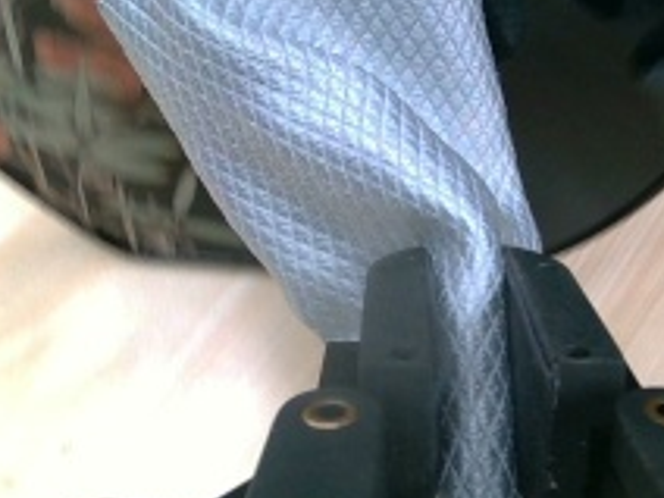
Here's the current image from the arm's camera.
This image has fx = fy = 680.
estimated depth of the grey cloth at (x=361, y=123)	0.095 m
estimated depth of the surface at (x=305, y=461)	0.064 m
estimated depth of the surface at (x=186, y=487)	0.178 m
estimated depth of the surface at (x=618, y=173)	0.176 m
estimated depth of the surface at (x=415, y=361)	0.075 m
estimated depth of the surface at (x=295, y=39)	0.095 m
